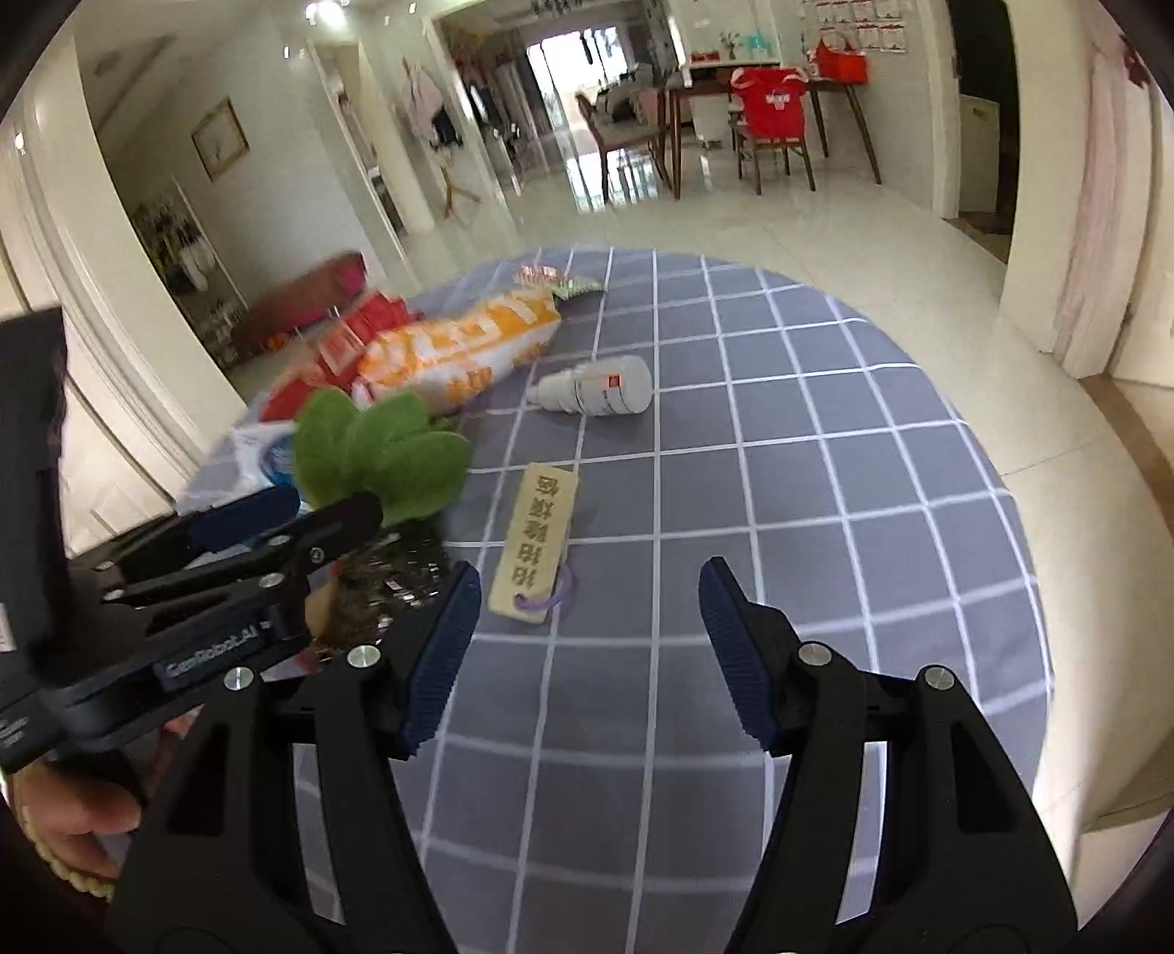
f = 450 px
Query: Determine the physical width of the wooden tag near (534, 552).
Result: 0.9 in
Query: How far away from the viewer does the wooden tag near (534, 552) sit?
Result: 5.9 in
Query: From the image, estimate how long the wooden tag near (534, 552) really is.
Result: 2.2 in
